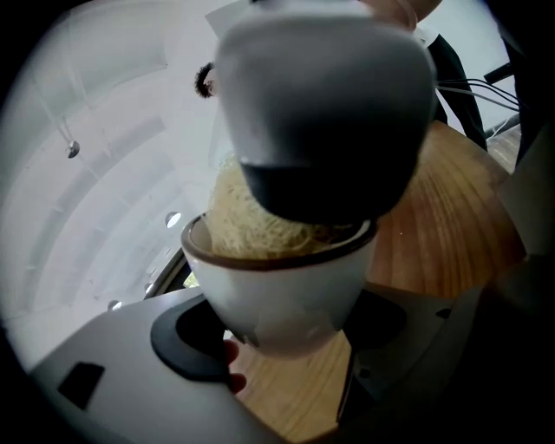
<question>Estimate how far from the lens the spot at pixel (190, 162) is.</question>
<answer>259.7 centimetres.</answer>
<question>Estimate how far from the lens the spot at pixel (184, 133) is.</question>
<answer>198.8 centimetres.</answer>
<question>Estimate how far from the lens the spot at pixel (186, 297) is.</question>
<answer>6.7 centimetres.</answer>
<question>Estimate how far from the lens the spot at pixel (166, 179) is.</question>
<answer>292.3 centimetres.</answer>
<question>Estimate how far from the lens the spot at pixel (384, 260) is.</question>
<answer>17.1 centimetres.</answer>
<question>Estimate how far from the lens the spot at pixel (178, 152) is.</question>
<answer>242.3 centimetres.</answer>
